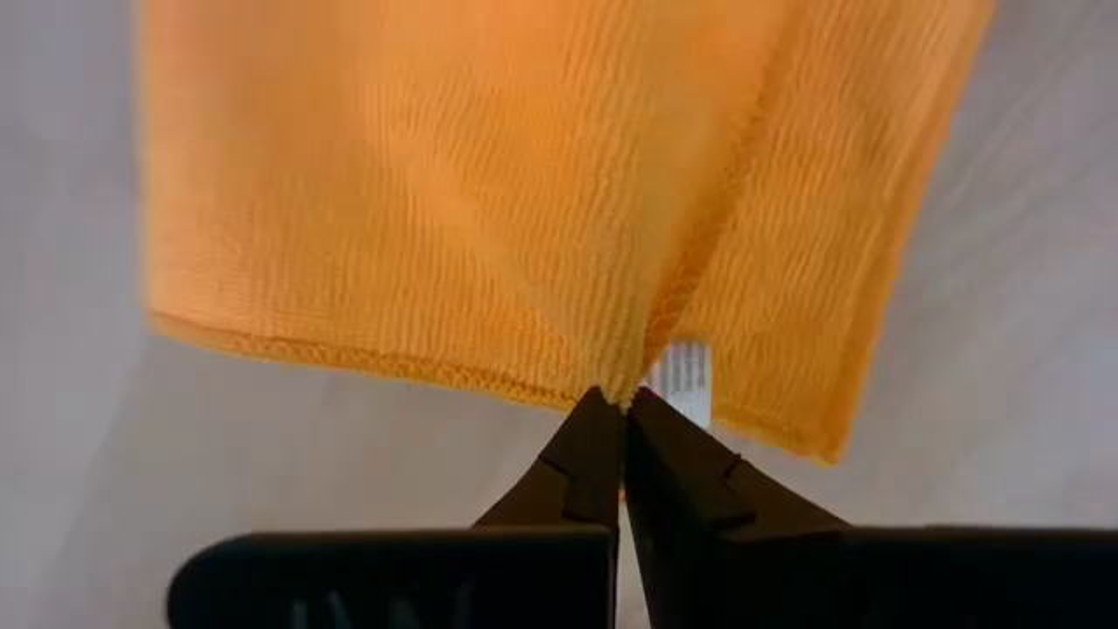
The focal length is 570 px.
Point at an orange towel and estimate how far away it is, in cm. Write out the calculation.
Position in the image: (724, 154)
Edge pixels: (147, 229), (907, 229)
Size in the image = 907 - 147 = 760 px
Real size ≈ 16.8 cm
Depth = focal length * real size / size in the image = 570 * 16.8 / 760 = 12.6 cm
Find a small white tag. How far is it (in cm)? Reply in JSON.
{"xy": [682, 374], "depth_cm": 12.4}
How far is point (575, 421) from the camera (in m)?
0.088
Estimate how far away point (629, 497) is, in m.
0.090
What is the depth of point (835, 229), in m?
0.121
